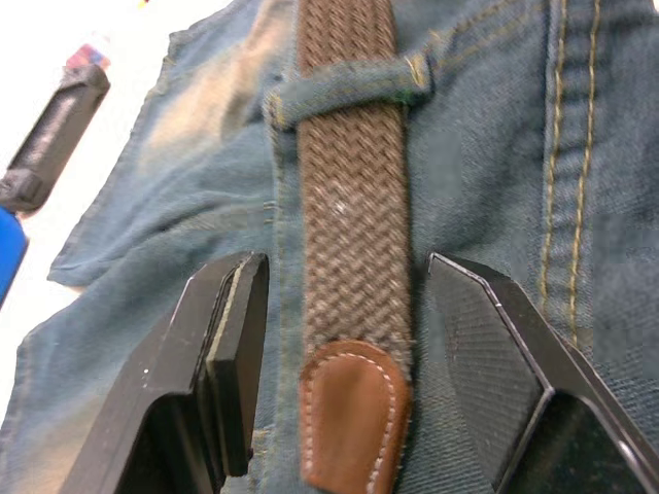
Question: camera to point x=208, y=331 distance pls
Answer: 0.064 m

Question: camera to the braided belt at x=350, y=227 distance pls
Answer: 0.114 m

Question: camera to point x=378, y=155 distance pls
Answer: 0.119 m

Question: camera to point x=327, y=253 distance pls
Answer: 0.111 m

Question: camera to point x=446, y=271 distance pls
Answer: 0.088 m

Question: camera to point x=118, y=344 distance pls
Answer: 0.173 m

